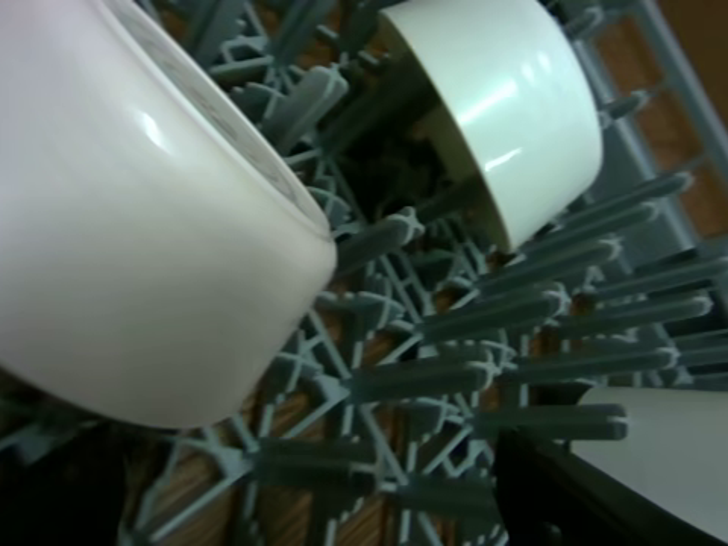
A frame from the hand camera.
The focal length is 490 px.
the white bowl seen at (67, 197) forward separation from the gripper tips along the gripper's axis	0.7 cm
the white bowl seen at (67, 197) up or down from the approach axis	up
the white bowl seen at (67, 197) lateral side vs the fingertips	left
